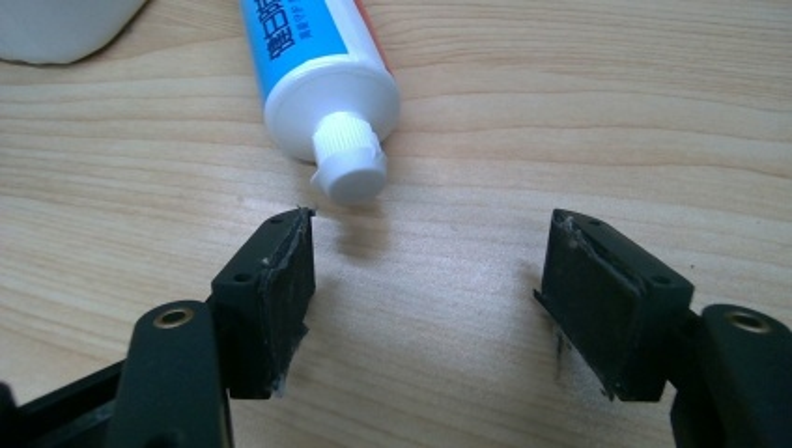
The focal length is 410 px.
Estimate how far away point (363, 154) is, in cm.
9.5
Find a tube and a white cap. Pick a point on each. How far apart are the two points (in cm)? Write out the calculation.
Tube: pixel (312, 64), depth ≈ 9.6 cm
White cap: pixel (346, 163), depth ≈ 9.4 cm
Difference in the image plane ≈ 2.5 cm
Depth difference = 9.6 - 9.4 = 0.2 cm
Total distance = sqrt(difference in the image plane^2 + depth difference^2) = sqrt(2.5^2 + 0.2^2) = 2.5 cm
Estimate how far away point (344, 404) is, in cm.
9.6
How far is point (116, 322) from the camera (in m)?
0.107
